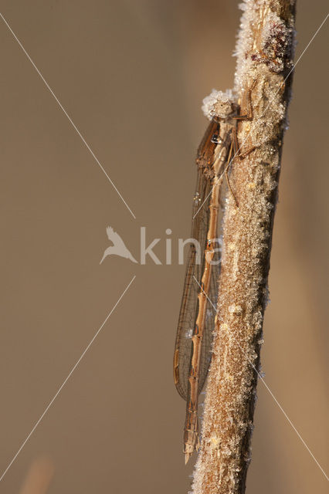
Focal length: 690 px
1. Need depth of the brown damselfly at (205, 263) from the camera. Answer in cm.
6.7
2. Need depth of pixel (108, 72) from the camera. Answer in cm.
10.0
3. Need depth of pixel (262, 60) from the camera. Answer in cm.
5.9
4. Need depth of pixel (72, 126) from the camera. Answer in cm.
9.8
5. Need depth of pixel (64, 111) from the camera. Answer in cm.
9.6
6. What's the spatial distance between pixel (72, 126) and the brown damselfly at (205, 263)? Answer in cm.
3.9
7. How far apart, point to point, are pixel (262, 60) and pixel (108, 72)? Answer in cm.
4.5
